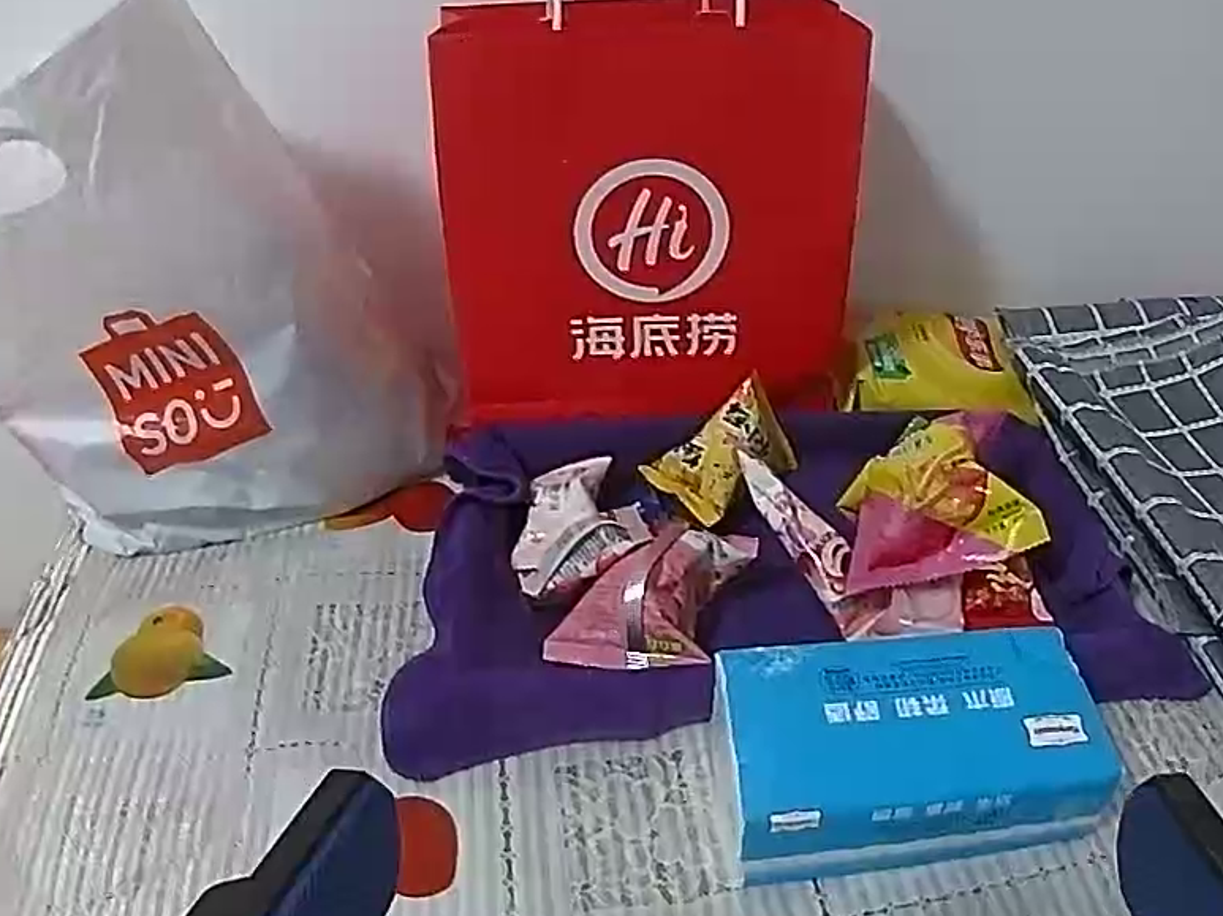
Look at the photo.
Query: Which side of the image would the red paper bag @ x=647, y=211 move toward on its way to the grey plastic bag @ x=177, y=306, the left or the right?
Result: left
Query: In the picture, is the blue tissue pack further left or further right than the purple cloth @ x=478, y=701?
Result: right
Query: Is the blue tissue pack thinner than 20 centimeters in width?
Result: Yes.
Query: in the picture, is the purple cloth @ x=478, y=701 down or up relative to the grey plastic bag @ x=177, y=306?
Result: down
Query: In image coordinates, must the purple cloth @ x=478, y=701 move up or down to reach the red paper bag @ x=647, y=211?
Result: up
